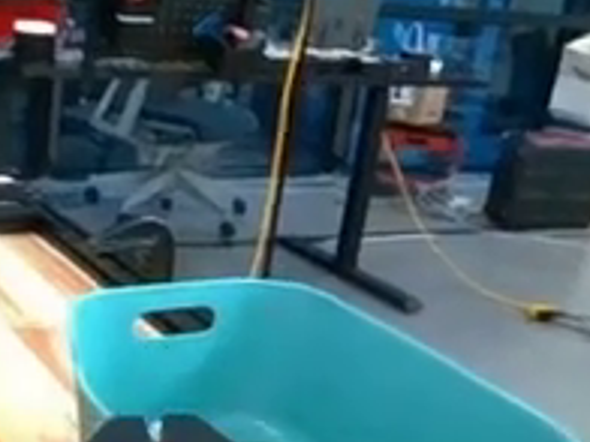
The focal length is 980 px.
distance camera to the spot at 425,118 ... 5.08 m
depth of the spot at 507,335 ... 3.37 m
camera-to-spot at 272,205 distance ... 2.86 m
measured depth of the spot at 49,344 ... 0.59 m
